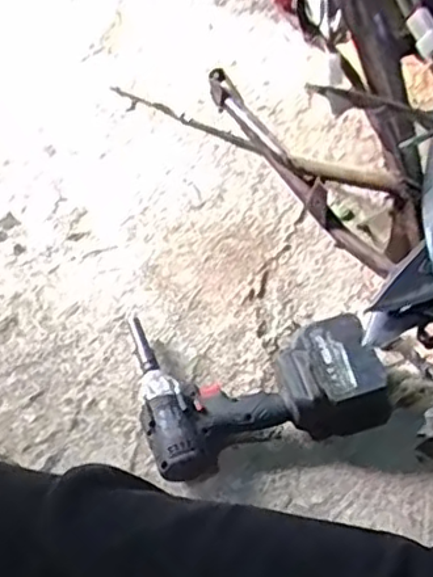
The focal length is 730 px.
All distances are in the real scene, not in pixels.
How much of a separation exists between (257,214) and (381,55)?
0.31 meters

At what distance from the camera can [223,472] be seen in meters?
0.81

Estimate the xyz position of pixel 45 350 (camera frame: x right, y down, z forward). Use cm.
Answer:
(-21.2, 7.9, 90.1)

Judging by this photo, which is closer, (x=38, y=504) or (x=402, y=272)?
(x=38, y=504)

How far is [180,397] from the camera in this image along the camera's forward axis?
0.80 meters

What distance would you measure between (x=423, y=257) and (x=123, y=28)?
66.5 cm

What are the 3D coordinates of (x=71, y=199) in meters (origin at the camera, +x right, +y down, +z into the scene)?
(-0.197, -0.113, 1.034)

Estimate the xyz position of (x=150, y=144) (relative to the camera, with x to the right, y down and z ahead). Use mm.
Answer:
(-94, -191, 1083)

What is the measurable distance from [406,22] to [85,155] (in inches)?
20.26

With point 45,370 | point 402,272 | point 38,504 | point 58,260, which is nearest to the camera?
point 38,504

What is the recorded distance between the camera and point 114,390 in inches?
34.14

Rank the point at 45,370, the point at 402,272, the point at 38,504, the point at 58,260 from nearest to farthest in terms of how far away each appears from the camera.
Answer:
the point at 38,504 → the point at 402,272 → the point at 45,370 → the point at 58,260

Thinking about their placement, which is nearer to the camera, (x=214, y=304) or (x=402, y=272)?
(x=402, y=272)

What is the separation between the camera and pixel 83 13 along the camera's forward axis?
1235 millimetres

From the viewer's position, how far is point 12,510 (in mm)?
308

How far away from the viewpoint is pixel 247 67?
1.16 metres

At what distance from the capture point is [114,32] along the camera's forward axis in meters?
1.20

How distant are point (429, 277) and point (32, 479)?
52.4cm

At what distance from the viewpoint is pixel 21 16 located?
124.9 cm

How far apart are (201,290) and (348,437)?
26.7cm

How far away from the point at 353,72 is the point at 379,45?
0.04 meters

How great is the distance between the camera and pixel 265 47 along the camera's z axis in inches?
45.21
